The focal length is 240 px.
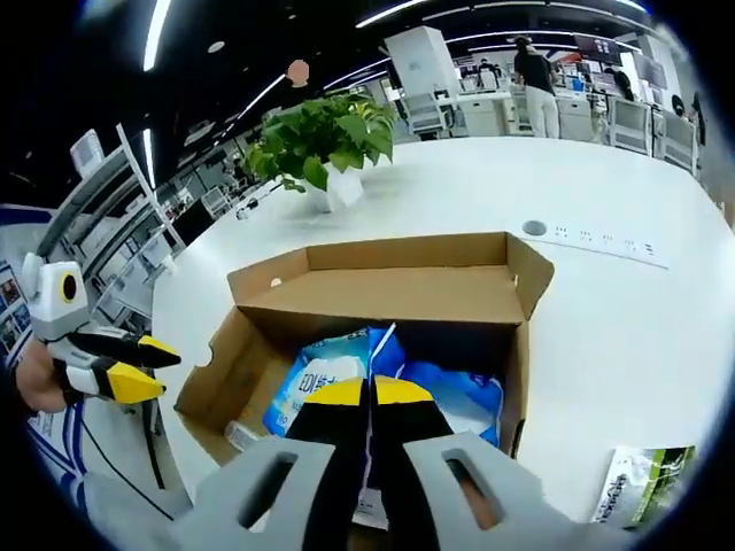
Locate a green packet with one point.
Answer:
[639, 482]

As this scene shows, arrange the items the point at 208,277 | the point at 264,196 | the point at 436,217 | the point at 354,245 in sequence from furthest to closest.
the point at 264,196
the point at 208,277
the point at 436,217
the point at 354,245

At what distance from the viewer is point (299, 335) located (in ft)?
0.791

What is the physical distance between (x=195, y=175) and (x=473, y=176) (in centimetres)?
643.0

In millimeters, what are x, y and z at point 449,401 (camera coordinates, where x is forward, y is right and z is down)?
(138, 54, 87)

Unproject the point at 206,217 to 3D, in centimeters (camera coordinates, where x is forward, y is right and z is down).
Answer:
(225.7, -184.1, -60.7)

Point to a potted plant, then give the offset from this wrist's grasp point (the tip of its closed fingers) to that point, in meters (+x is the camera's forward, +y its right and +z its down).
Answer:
(327, 142), offset (0.330, -0.097, -0.327)

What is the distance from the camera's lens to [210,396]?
7.96 inches

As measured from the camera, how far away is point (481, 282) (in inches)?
8.16

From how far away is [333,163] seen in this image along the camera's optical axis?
1.464ft

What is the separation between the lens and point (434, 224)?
1.302ft

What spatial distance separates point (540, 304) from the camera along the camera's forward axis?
21.4cm

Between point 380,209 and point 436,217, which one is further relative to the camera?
point 380,209

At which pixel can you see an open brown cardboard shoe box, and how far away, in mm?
(389,250), 313 mm

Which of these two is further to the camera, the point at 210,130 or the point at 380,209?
the point at 210,130

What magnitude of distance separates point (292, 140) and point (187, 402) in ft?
1.570

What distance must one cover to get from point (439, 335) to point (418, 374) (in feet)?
0.107

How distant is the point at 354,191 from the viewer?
591mm

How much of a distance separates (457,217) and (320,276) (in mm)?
246

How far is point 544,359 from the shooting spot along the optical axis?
17.1cm
